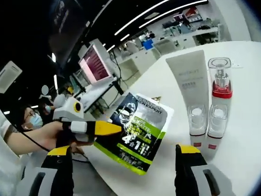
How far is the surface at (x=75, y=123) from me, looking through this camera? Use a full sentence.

The range from the camera to the surface at (x=75, y=123) is 16.9 centimeters.

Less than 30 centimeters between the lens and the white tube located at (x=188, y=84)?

yep

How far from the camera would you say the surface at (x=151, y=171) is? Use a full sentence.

The surface at (x=151, y=171) appears at a camera distance of 18.0 centimeters.

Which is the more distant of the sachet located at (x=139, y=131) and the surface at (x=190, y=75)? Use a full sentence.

From the camera's viewpoint, the farther of the sachet located at (x=139, y=131) and the surface at (x=190, y=75) is the sachet located at (x=139, y=131).

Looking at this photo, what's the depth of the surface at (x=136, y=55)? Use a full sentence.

The surface at (x=136, y=55) has a depth from the camera of 292.8 centimeters.

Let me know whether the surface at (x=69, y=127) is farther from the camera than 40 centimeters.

nope

